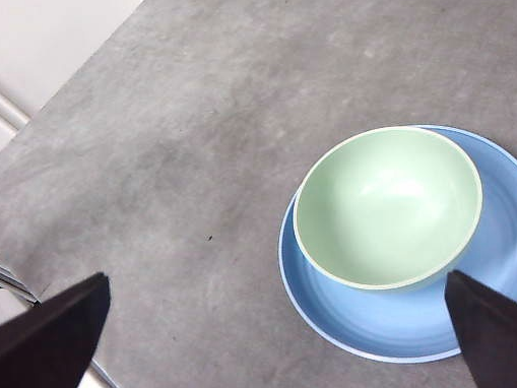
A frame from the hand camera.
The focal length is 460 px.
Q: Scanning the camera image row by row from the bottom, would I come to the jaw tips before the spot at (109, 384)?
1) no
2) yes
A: 1)
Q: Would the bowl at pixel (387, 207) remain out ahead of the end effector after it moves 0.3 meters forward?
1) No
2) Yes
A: 1)
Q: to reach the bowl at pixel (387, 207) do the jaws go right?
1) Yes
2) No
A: 1)
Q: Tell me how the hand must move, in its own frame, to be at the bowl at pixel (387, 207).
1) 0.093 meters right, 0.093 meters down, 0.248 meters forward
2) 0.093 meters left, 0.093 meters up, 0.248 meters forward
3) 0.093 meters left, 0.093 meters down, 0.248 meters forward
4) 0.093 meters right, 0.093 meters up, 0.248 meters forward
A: 1)
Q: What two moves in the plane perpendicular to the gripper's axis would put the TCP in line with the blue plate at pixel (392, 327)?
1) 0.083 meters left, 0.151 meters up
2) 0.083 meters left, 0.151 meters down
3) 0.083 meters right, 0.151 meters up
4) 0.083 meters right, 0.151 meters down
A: 4)
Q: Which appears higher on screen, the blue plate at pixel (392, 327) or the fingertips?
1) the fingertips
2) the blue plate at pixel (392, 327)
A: 1)
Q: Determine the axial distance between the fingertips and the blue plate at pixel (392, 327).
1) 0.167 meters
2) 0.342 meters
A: 1)
